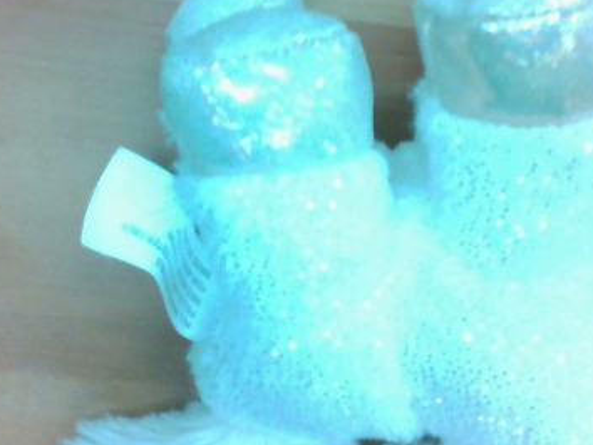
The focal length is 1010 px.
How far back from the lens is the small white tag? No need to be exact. 22 cm
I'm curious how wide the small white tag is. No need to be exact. 2 cm
